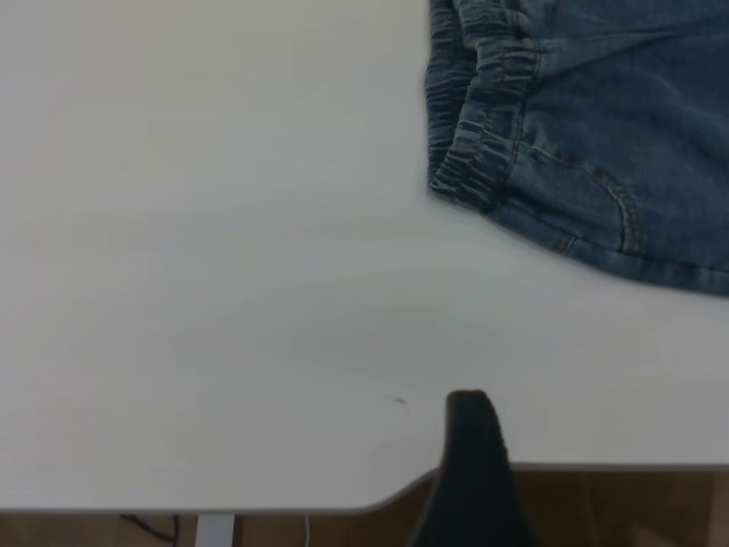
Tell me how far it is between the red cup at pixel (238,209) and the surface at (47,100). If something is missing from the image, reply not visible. not visible
